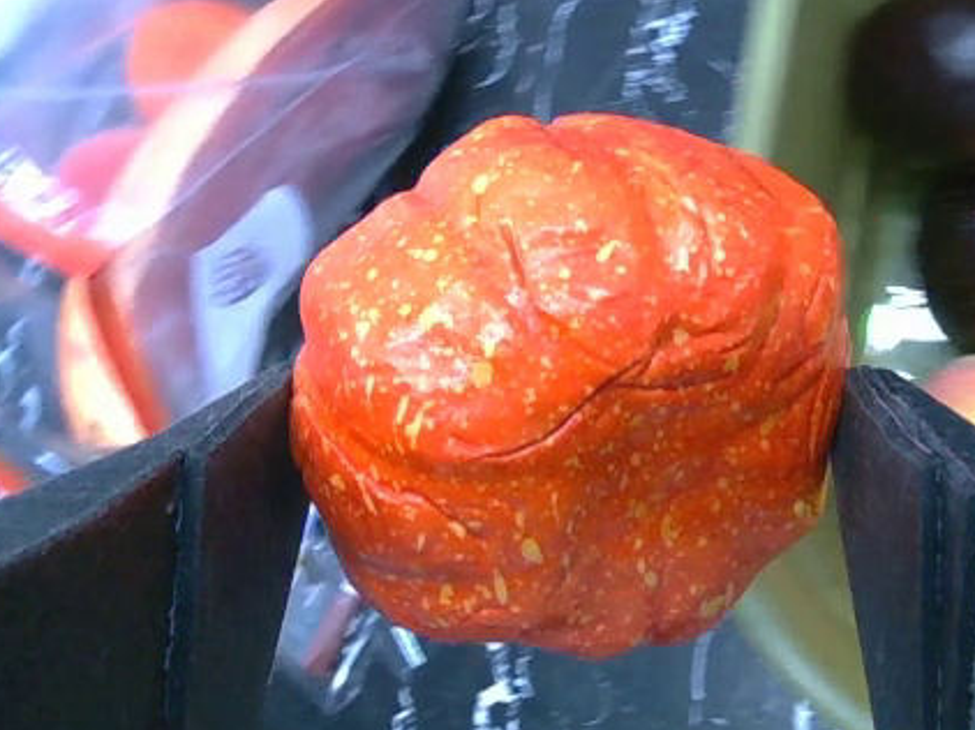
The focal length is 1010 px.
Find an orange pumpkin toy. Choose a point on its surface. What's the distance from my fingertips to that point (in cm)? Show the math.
Where the fingertips would meet: at (578, 385), depth ≈ 14.9 cm
Orange pumpkin toy: at (569, 375), depth ≈ 10.8 cm
Forward = object depth − fingertip depth = 10.8 − 14.9 = -4.1 cm
Right of the fingertips ≈ 0.1 cm
Down from the fingertips ≈ -0.6 cm
Straight-line distance = √(forward² + right² + down²) = √((-4.1)² + 0.1² + (-0.6)²) = 4.1 cm
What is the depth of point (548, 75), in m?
0.454
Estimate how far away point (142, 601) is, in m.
0.087
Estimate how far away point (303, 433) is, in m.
0.121
